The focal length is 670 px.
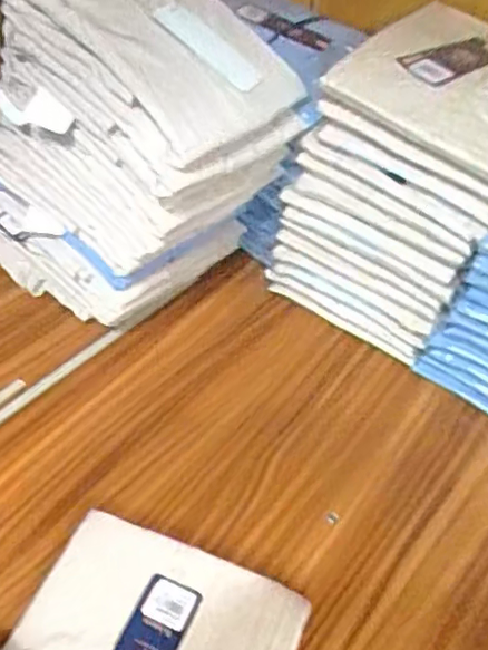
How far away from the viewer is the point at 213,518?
2.062 ft

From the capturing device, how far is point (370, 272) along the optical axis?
73.8 cm

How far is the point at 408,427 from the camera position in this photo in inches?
28.12

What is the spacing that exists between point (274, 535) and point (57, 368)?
0.30 meters

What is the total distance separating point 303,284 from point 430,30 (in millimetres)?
303

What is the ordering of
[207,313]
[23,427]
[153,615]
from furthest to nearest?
1. [207,313]
2. [23,427]
3. [153,615]

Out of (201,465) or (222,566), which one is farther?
(201,465)

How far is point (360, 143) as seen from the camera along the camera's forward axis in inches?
25.81

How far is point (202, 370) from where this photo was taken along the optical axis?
29.72 inches

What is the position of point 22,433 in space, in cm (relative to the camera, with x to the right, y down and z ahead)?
(-22.5, 11.0, 68.3)

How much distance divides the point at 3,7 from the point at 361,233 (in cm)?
40.7

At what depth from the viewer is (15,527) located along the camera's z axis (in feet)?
2.00

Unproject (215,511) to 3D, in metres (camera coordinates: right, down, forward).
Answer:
(-0.027, 0.175, 0.634)

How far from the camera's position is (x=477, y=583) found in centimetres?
59.2

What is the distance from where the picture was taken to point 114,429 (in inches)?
27.11

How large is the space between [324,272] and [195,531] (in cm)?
32.6

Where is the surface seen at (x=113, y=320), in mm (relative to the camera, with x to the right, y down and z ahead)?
(-147, -5, 757)

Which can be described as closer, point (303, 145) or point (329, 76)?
point (329, 76)

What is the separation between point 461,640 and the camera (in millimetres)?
557

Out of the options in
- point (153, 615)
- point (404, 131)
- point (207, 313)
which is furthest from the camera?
point (207, 313)

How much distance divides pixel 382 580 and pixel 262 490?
0.448 ft

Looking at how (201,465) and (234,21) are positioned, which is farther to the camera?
(234,21)

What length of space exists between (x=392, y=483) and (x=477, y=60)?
424 mm
